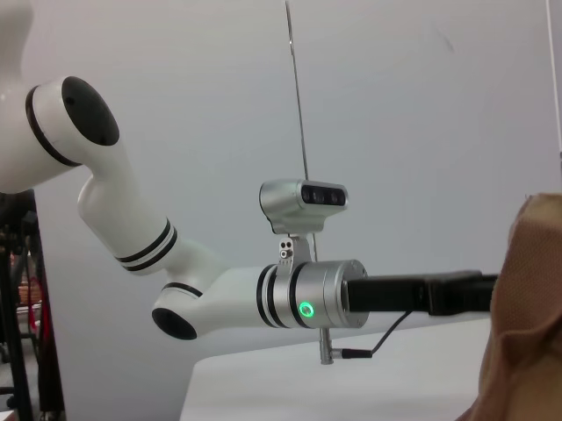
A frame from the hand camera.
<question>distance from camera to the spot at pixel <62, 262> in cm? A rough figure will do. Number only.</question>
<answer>87</answer>
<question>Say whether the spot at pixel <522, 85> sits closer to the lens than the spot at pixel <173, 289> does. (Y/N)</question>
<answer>N</answer>
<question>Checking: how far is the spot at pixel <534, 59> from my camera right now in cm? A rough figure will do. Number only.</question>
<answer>84</answer>
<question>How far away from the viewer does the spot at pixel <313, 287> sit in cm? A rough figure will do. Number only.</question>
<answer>53</answer>
